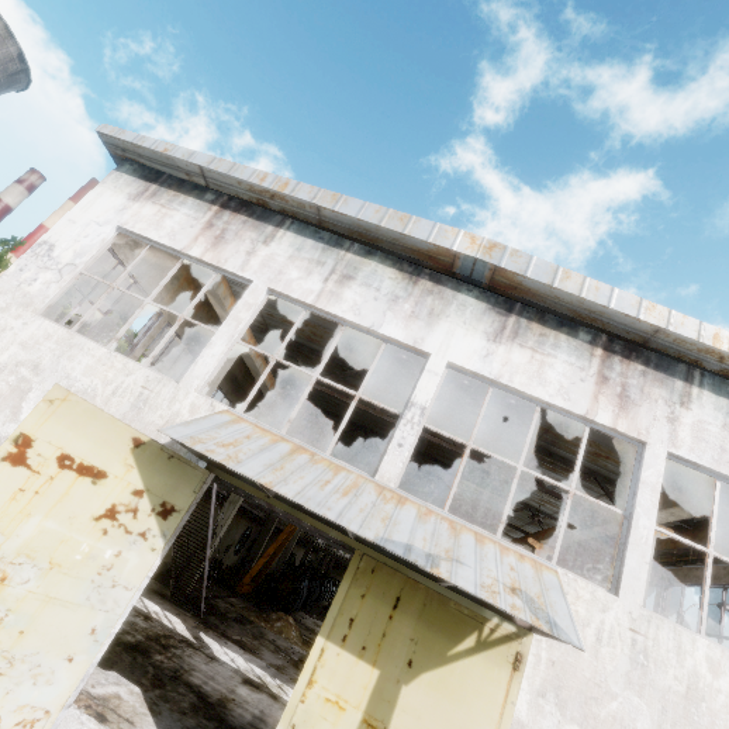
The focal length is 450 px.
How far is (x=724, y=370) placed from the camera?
27.7ft

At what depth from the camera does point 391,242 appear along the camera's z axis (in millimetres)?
9738

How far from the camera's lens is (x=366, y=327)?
909 centimetres

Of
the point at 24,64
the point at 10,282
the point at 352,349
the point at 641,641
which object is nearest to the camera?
the point at 641,641

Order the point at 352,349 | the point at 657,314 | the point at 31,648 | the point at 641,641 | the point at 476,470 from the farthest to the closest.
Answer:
the point at 476,470 > the point at 352,349 > the point at 657,314 > the point at 641,641 > the point at 31,648

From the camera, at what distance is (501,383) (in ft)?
28.1

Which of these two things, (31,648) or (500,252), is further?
(500,252)

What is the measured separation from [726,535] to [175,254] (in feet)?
54.2

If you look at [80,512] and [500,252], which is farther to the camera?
[500,252]

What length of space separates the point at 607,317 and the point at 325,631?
7.42 m

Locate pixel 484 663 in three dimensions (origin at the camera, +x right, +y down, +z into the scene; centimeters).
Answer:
(173, 424, 670)

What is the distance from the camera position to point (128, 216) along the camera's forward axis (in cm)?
1045

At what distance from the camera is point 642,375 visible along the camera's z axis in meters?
8.54

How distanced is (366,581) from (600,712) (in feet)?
11.8

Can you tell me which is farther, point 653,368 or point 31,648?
point 653,368

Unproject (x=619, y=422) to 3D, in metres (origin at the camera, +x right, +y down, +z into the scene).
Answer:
(4.62, 1.02, 8.15)

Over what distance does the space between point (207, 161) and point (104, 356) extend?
5.02 metres

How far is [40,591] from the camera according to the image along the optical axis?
623 centimetres

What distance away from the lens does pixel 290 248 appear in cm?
997

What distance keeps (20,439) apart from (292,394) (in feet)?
58.3

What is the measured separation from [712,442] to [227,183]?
1125 cm

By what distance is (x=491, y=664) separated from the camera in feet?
21.9

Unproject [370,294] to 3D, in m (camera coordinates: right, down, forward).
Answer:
(0.14, -1.50, 9.41)
